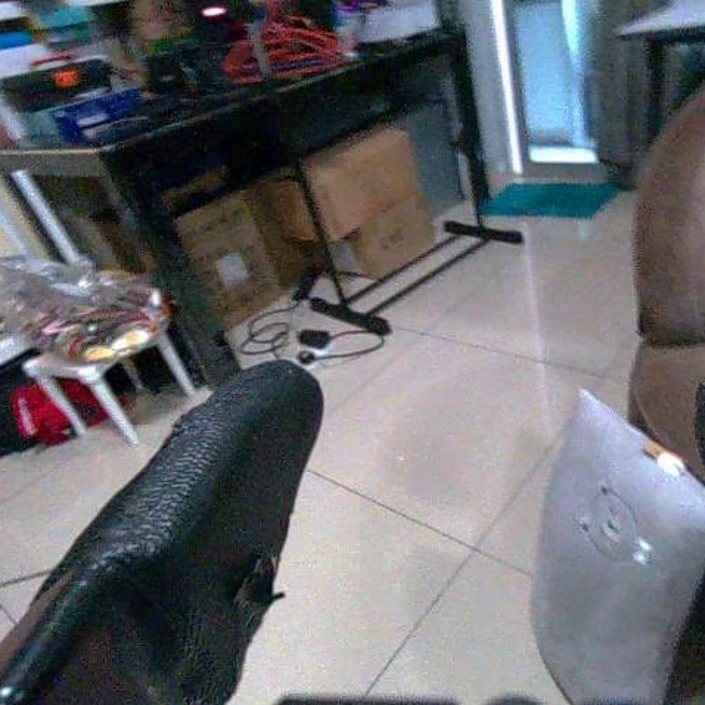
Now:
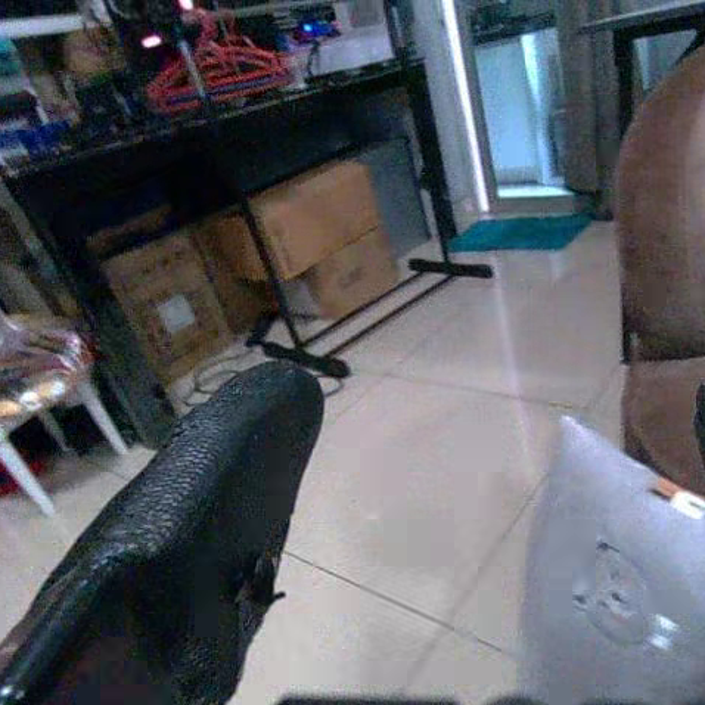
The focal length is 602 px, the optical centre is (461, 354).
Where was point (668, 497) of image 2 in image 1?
[655, 457]
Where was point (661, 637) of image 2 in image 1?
[641, 555]
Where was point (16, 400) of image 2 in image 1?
[110, 346]
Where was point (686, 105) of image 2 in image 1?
[699, 137]
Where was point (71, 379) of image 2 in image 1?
[151, 329]
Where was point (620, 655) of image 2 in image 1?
[611, 569]
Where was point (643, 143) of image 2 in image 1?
[660, 169]
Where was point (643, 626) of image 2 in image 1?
[629, 547]
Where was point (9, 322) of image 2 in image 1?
[102, 278]
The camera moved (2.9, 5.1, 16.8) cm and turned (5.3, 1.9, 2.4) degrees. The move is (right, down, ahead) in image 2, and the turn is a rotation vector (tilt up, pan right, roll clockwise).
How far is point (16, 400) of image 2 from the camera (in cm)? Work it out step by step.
Match in image 1: (110, 346)
Lens distortion: small
Without the rotation = (110, 346) rotated by (-5.3, -1.9, -2.4) degrees = (82, 418)
Shift in x = 82 - 16 = 66 px
Pixels from centre = 82 - 461 = -379 px
Depth = (focal length * move right - pixels from centre * move ahead) / shift = (602 * 2.9 - (-379) * 16.8) / 66 = (1745.8 - (-6367.2)) / 66 = 8113 / 66 = 122.9 cm
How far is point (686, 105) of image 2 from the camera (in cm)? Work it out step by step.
Match in image 1: (699, 137)
Lens distortion: small
Without the rotation = (699, 137) rotated by (-5.3, -1.9, -2.4) degrees = (662, 191)
Shift in y = 191 - 105 = 86 px
Pixels from centre = 191 - 354 = -163 px
Depth = (focal length * move down - pixels from centre * move ahead) / shift = (602 * 5.1 - (-163) * 16.8) / 86 = (3070.2 - (-2738.4)) / 86 = 5808.6 / 86 = 67.5 cm
